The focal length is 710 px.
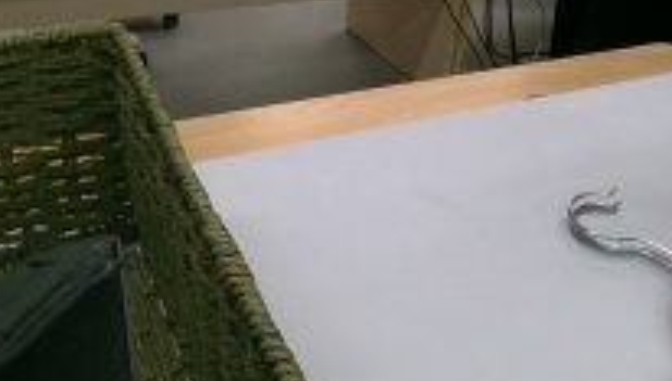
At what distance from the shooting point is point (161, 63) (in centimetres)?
200.7

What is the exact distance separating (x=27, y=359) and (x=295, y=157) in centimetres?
41.3

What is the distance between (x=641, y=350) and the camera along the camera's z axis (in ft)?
1.12

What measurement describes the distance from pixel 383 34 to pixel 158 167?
1896mm

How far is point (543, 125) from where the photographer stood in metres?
0.54

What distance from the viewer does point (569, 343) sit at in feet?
1.13

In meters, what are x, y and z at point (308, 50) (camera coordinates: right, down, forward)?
(-0.079, -0.416, 2.140)

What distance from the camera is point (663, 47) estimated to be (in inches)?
29.15

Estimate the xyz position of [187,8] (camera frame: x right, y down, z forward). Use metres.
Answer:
(-0.303, -0.376, 1.499)

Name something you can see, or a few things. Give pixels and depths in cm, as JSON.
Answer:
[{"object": "basket", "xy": [181, 193], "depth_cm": 23.8}]

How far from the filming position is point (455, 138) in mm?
517

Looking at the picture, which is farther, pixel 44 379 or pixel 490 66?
pixel 490 66

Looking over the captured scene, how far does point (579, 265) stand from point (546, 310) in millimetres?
50

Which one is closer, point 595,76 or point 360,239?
point 360,239

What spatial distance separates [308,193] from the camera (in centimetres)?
44.8

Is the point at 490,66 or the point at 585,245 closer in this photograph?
the point at 585,245

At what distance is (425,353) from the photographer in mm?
336

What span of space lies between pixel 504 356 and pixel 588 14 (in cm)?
137.8
